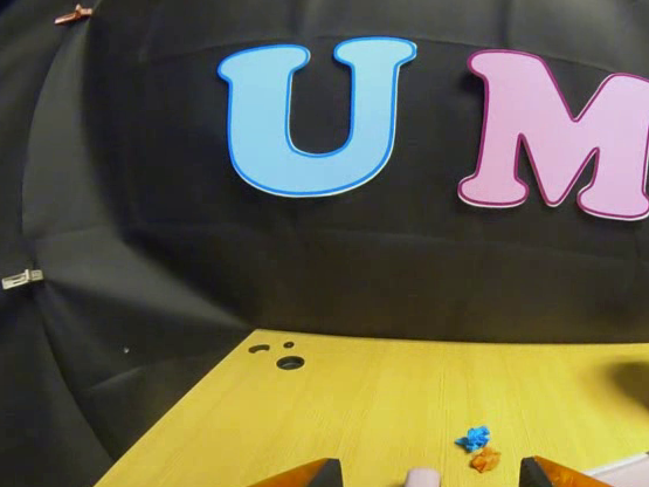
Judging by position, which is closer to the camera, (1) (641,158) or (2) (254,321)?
(1) (641,158)

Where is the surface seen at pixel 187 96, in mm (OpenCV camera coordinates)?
(-282, -324, 646)

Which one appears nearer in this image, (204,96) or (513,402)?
(513,402)

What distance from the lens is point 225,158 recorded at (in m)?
0.666

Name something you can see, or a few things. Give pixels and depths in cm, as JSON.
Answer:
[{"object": "wooden tabletop", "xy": [380, 411], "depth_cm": 48.5}, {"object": "blue crumpled scrap", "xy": [474, 438], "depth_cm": 37.7}]

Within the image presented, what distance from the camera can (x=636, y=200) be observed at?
18.85 inches

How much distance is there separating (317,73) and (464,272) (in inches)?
18.70

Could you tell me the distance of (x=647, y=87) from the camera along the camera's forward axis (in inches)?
16.31

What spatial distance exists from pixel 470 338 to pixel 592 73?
2.021 ft

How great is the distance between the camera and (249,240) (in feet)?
2.338

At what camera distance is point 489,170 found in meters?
0.558

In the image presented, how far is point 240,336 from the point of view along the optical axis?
78.4 centimetres

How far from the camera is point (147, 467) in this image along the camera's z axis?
1.230 ft

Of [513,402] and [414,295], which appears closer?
[513,402]

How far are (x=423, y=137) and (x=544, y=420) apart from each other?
534mm

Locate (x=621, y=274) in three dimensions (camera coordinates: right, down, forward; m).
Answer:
(0.537, 0.047, 0.525)

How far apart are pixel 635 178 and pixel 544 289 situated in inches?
11.56

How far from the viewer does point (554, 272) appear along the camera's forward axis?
574 millimetres
